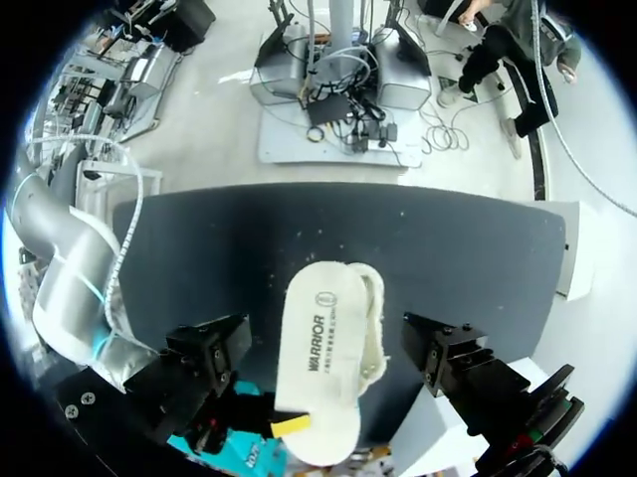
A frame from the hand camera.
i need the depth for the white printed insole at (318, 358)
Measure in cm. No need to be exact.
15
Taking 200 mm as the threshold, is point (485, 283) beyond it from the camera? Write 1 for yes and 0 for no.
1
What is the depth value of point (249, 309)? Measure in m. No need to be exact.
0.33
